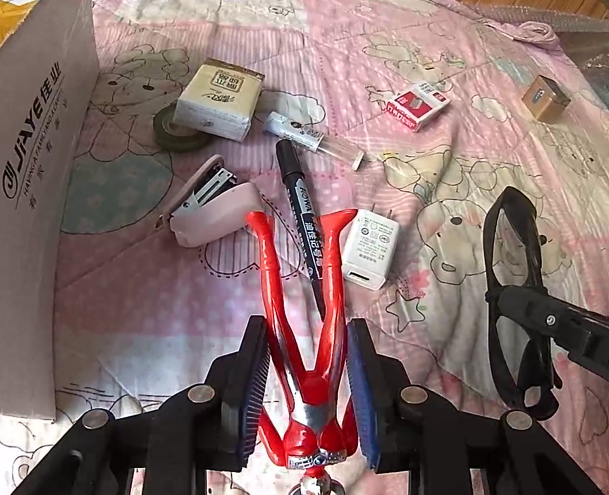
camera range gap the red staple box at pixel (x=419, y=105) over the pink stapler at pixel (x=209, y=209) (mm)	100
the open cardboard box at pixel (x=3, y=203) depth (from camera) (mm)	118
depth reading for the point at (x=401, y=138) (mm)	296
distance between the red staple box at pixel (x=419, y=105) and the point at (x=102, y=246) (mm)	291
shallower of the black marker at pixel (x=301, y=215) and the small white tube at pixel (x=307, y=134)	black marker
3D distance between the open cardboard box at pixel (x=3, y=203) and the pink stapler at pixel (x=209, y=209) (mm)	119
